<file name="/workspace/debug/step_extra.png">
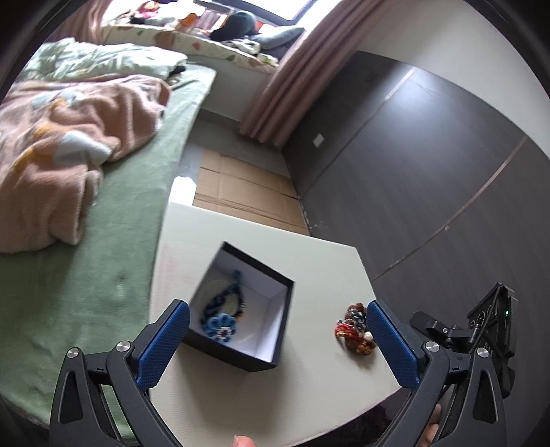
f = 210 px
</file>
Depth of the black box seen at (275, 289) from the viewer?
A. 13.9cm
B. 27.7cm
B. 27.7cm
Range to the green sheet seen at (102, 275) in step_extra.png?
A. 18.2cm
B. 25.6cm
A. 18.2cm
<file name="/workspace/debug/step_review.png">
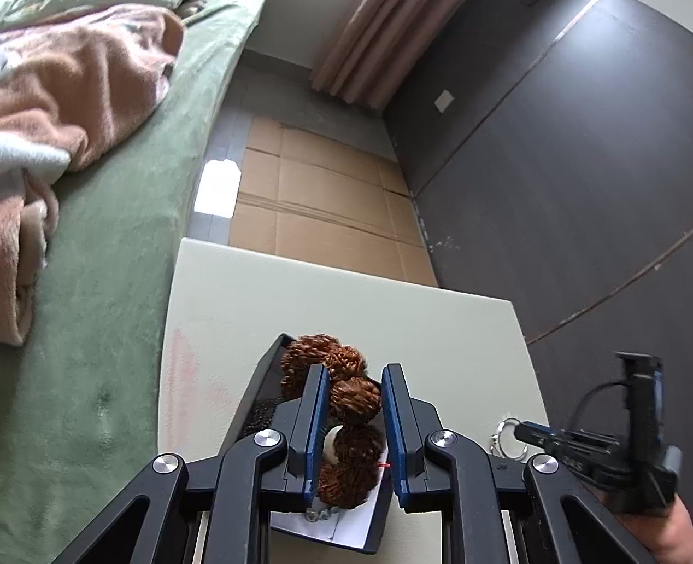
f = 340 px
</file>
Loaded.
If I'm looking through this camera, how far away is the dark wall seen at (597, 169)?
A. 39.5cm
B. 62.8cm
B. 62.8cm
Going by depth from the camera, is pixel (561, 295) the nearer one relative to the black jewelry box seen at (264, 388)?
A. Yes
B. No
B. No
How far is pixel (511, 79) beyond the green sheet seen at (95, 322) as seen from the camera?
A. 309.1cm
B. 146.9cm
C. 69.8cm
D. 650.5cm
C. 69.8cm
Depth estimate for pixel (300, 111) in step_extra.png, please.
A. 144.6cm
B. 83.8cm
A. 144.6cm
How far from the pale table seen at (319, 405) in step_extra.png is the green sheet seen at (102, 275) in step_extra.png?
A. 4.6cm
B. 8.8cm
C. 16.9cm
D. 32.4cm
D. 32.4cm
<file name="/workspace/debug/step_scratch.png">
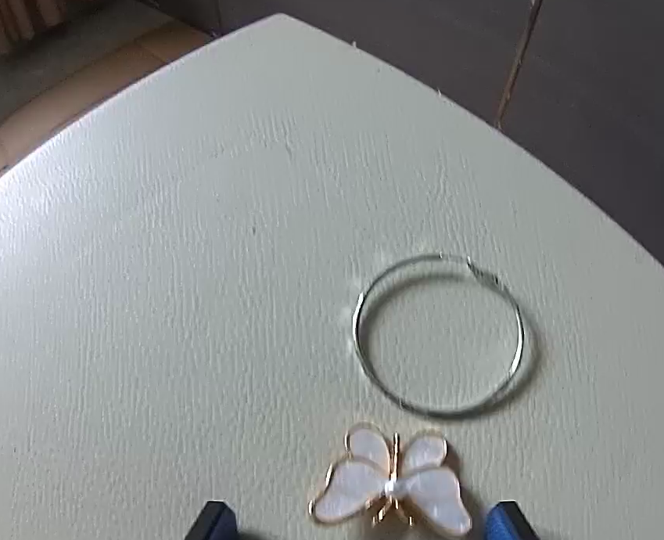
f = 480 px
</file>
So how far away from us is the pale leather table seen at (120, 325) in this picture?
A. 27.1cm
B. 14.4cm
B. 14.4cm
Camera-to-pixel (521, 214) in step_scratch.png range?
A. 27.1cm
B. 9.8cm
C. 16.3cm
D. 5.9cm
C. 16.3cm
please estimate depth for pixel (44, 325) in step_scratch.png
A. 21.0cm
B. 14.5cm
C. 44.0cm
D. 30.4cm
B. 14.5cm
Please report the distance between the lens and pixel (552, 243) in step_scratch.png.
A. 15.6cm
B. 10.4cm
A. 15.6cm
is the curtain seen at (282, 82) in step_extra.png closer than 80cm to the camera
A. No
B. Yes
A. No
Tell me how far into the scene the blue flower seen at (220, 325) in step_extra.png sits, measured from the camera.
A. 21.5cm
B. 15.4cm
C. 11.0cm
A. 21.5cm
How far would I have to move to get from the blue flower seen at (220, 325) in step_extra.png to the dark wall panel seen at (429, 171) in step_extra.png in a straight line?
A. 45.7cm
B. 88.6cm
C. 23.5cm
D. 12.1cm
B. 88.6cm
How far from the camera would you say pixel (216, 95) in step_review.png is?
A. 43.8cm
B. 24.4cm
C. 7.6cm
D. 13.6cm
A. 43.8cm
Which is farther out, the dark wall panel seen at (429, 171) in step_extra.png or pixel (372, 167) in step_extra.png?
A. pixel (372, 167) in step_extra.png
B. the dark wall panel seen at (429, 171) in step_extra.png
A. pixel (372, 167) in step_extra.png
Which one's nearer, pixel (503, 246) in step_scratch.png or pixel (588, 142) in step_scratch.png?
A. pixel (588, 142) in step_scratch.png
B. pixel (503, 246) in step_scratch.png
B. pixel (503, 246) in step_scratch.png
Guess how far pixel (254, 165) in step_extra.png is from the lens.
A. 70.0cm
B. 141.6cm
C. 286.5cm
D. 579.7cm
B. 141.6cm
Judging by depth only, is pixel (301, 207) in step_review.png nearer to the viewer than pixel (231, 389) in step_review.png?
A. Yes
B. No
B. No
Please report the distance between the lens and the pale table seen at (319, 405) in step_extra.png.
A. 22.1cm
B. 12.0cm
A. 22.1cm
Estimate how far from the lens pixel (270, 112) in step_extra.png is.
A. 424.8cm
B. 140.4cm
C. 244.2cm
B. 140.4cm
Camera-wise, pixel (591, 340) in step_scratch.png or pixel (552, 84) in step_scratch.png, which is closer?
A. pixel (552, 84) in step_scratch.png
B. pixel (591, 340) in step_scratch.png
B. pixel (591, 340) in step_scratch.png
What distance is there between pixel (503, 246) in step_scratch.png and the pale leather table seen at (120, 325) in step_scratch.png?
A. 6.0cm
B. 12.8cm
B. 12.8cm
